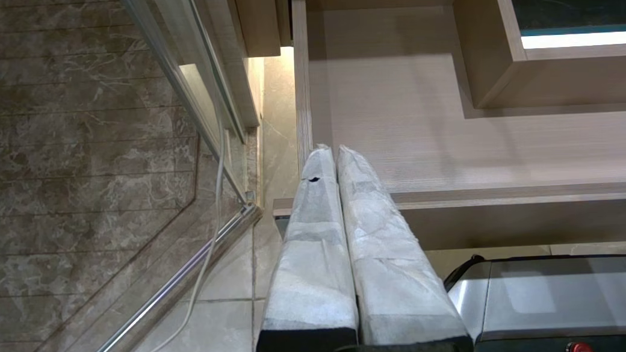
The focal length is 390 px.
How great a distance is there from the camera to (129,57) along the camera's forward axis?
0.91m

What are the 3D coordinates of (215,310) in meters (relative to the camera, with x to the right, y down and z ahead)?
(-0.188, 0.253, 0.717)

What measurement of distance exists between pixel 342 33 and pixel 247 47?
0.535 feet

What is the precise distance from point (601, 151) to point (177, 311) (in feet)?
2.43

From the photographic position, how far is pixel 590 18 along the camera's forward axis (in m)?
0.71

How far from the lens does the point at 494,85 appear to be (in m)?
0.53

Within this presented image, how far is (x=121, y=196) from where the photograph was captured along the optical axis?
30.57 inches

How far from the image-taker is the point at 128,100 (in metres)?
0.87

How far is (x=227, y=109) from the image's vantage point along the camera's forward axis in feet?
2.20

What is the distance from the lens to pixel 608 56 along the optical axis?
1.608 feet

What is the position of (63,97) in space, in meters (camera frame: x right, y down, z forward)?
(-0.576, -0.180, 0.865)

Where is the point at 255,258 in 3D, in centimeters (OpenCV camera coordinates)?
(-11.9, 16.5, 76.3)

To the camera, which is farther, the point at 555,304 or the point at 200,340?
the point at 200,340

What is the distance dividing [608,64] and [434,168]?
0.809 feet

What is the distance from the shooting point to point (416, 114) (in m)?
0.59

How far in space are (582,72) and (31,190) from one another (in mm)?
978

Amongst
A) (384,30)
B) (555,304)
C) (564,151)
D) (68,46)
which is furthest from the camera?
(68,46)

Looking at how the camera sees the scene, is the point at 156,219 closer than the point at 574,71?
No

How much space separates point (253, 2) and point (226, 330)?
56.1cm

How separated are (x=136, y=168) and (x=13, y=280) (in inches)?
11.93

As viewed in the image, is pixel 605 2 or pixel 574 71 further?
pixel 605 2

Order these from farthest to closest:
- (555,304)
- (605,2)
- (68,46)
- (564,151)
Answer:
1. (68,46)
2. (605,2)
3. (564,151)
4. (555,304)

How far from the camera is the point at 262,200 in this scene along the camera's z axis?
797mm
